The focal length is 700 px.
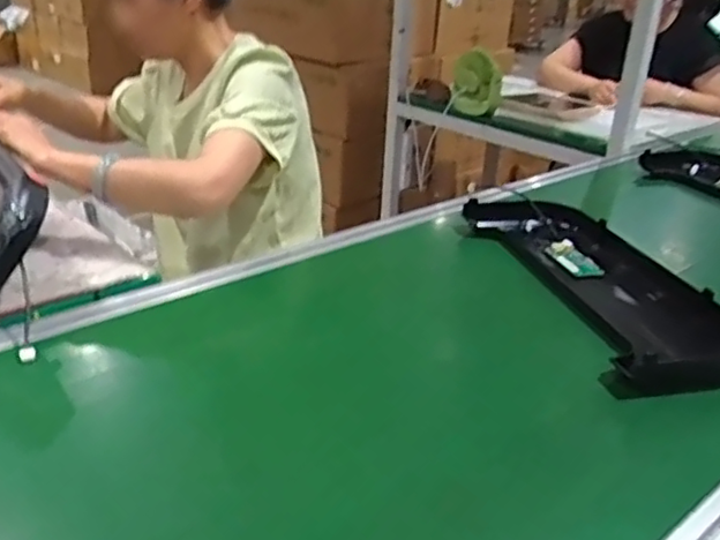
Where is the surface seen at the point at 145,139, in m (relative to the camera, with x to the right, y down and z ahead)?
(-0.407, -0.249, 1.318)

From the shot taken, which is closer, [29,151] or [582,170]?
[29,151]

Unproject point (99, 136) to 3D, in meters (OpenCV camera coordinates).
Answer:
(-0.497, -0.255, 1.323)

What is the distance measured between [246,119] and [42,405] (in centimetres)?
48.2

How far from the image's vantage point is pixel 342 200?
249.6cm

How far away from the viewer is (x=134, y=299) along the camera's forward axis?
888 millimetres

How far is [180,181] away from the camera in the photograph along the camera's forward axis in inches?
35.91

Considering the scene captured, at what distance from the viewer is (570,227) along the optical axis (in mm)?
1121

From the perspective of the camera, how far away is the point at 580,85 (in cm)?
217.4

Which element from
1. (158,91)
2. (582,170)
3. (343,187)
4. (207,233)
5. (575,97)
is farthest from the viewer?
(343,187)

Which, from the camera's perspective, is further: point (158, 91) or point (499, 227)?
point (158, 91)

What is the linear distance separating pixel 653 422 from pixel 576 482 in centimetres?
12.4

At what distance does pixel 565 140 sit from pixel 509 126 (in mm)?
164

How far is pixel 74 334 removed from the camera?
0.78m

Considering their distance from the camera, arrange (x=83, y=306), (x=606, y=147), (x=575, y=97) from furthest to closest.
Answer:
(x=575, y=97), (x=606, y=147), (x=83, y=306)

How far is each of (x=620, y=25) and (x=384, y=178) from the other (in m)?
0.84

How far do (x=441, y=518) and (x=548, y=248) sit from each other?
58.4cm

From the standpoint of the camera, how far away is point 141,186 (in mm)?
920

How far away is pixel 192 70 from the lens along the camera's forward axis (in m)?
1.16

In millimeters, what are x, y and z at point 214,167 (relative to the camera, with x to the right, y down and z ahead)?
(-196, -137, 931)

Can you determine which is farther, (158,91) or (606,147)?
(606,147)

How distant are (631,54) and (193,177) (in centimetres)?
109.9

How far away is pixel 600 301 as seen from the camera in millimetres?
935
